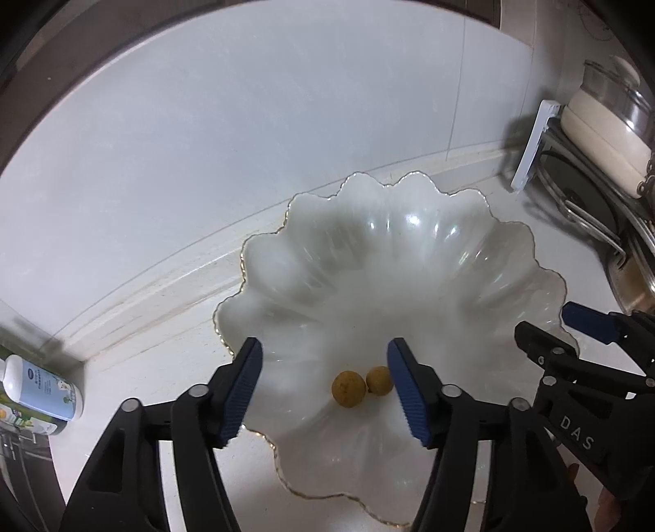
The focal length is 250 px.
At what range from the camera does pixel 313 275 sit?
23.4cm

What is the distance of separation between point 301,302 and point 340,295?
0.038 metres

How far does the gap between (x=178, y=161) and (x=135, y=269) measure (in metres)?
0.124

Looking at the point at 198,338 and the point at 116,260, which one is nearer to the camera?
the point at 116,260

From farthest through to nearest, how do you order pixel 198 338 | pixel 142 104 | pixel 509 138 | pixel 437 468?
pixel 509 138 → pixel 198 338 → pixel 142 104 → pixel 437 468

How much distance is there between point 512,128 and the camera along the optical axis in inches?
10.76

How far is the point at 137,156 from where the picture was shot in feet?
0.430

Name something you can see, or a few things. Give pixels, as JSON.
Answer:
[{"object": "scalloped glass bowl", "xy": [471, 262]}]

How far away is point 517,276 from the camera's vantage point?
0.611ft

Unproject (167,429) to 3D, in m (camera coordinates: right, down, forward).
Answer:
(-0.054, 0.052, 0.062)

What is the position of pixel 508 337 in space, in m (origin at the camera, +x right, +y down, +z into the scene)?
(0.167, 0.054, 0.181)

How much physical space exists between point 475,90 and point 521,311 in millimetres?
257

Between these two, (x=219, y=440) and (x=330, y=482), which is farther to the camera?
(x=330, y=482)

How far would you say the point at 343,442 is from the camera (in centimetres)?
15.3

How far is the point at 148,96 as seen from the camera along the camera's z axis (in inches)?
4.04

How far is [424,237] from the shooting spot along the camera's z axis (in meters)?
0.240

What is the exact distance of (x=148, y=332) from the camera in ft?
0.796

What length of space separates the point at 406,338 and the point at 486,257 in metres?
0.115
